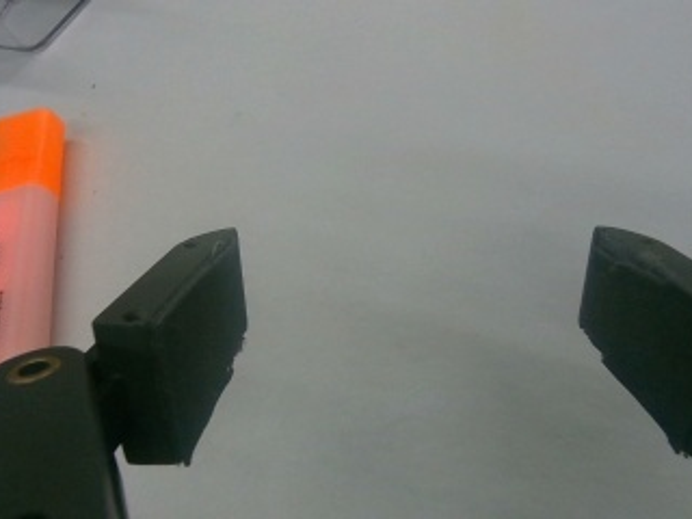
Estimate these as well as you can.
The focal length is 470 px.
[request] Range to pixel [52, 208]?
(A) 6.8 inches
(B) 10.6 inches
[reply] (A)
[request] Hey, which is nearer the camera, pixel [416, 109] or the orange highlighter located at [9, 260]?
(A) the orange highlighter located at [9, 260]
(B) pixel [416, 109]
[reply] (A)
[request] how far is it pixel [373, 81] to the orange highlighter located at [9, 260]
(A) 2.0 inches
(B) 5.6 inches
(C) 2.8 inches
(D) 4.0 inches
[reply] (B)
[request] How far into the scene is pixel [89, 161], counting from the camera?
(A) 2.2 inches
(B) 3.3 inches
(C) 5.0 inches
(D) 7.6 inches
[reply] (D)
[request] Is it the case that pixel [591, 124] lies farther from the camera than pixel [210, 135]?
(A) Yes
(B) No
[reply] (B)
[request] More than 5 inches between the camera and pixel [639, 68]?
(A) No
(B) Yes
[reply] (B)
